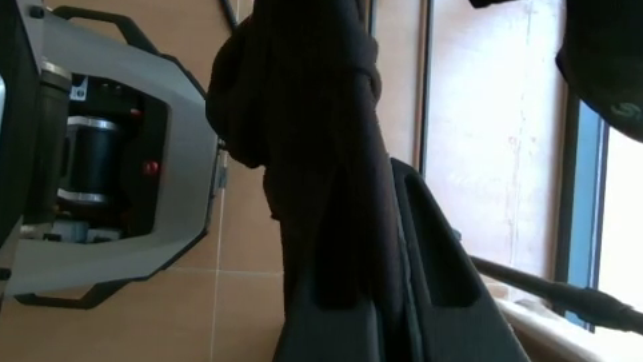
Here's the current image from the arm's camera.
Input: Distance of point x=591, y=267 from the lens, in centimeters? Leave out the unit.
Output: 118.6
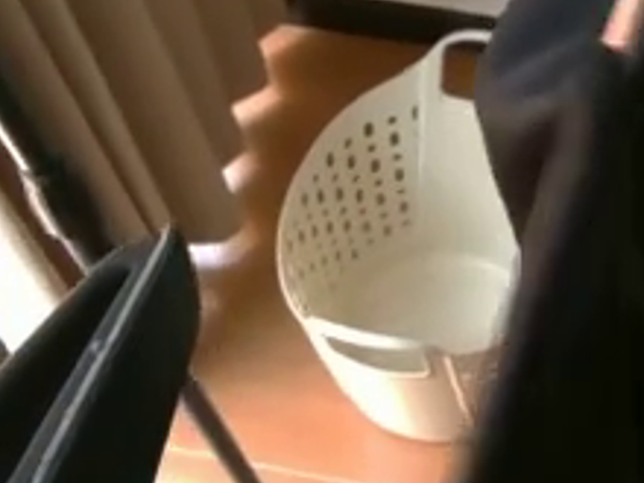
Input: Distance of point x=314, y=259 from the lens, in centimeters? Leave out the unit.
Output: 127.1
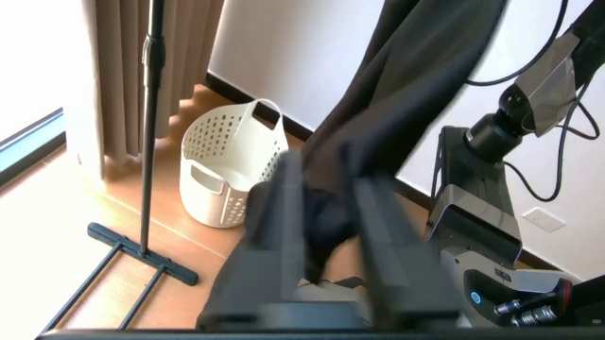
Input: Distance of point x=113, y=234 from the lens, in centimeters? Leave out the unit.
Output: 103.9
